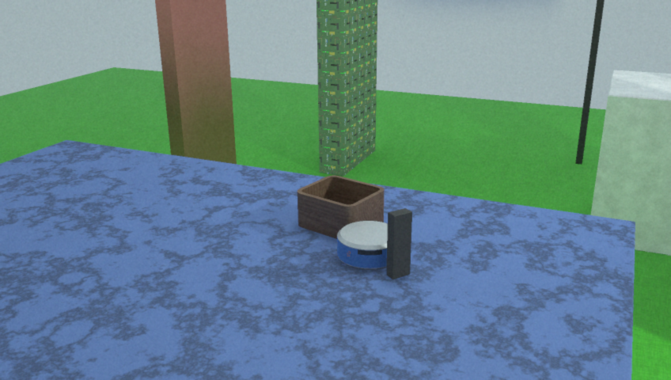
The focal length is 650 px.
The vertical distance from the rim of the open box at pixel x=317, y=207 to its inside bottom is 4.7 centimeters.
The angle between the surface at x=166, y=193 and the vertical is 90°.
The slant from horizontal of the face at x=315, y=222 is 90°.
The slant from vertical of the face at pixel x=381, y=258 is 0°.
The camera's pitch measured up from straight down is 69°.
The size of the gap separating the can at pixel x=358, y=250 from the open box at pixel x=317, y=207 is 0.9 centimeters.
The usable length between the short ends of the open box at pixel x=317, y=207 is 9.2 centimeters.
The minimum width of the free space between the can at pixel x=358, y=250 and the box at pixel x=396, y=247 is 1.3 centimeters.
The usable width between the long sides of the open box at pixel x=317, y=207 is 8.1 centimeters.
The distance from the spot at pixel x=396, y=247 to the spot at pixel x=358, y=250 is 5.3 centimeters.
